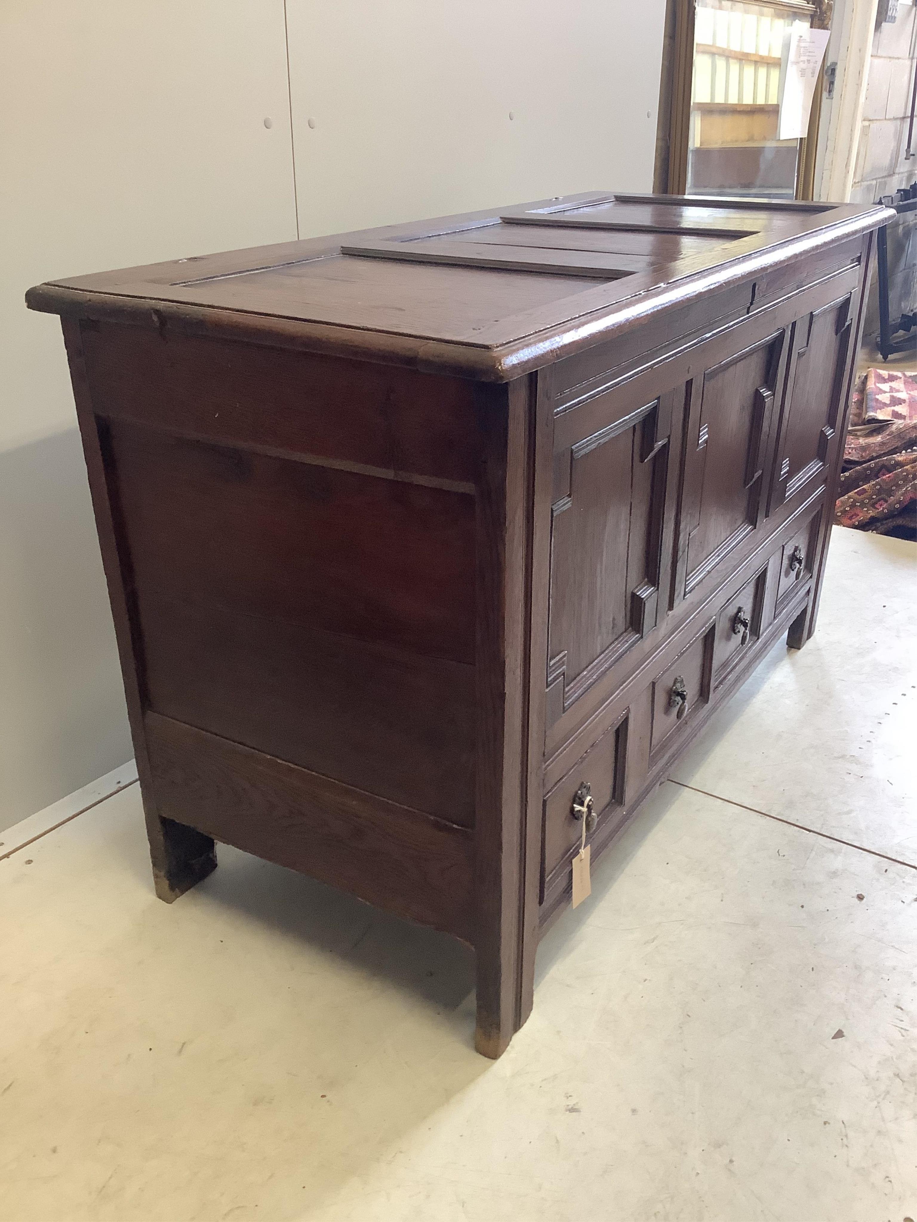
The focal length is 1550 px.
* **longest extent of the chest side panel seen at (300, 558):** 0.66 m
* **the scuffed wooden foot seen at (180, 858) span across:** 0.09 m
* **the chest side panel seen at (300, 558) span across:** 0.46 m
